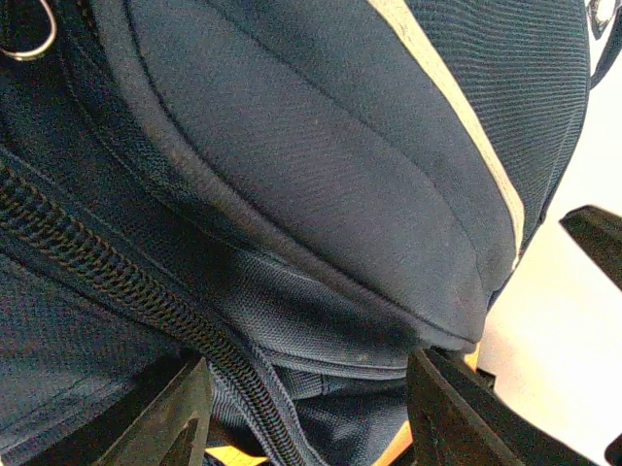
Depth reading at point (254, 180) in centimeters?
=> ~7.1cm
Quick one: depth of point (486, 353) in centimeters?
=> ~56.9cm
Would you say point (560, 367) sits under 100cm away from the camera? Yes or no?
=> yes
Checking: how far is point (101, 145) from point (163, 222) in centimeters?
=> ~2.0cm
I'm checking: point (101, 145) further than 16cm from the camera? Yes or no?
=> no
What's the z-distance of point (315, 107) from the camera in centimeters?
=> ~7.7cm
What is the Euclidean distance between point (315, 107) and point (486, 353) in centimeters?
=> ~59.7cm
Point (163, 222) is less than 15cm from camera, true? Yes or no?
=> yes
